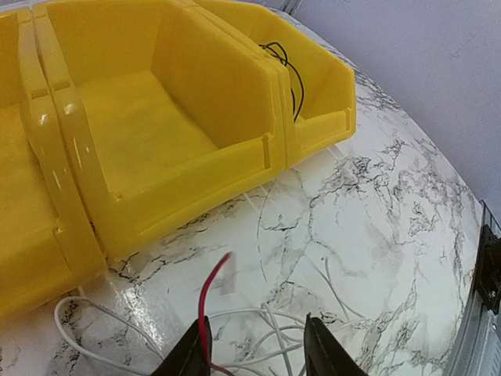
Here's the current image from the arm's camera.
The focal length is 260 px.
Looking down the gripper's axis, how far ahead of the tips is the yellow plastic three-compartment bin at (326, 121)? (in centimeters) approx. 14.9 cm
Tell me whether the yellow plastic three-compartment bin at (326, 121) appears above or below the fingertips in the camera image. above
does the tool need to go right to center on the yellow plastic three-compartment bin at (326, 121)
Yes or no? yes
